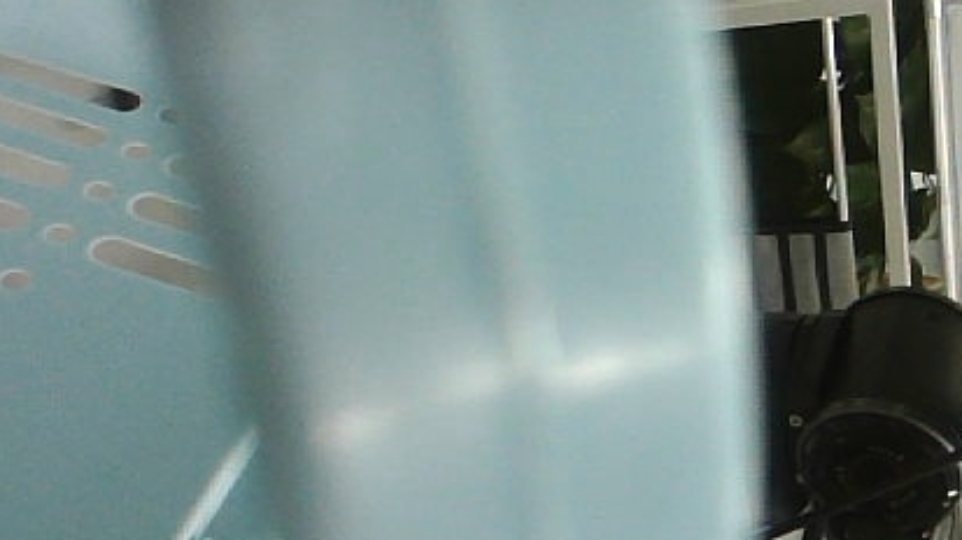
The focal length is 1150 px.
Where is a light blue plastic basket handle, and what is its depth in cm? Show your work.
Location: (436, 40)
Endpoints: (253, 358), (740, 254)
Size in the image = √((740 − 253)² + (358 − 254)²) = 498 px
True size ≈ 2.6 cm
Depth = focal length × true size ÷ size in the image = 1150 × 2.6 ÷ 498 = 6.0 cm
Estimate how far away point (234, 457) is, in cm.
25.9
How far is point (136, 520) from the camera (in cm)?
24.4
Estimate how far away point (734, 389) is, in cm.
6.0
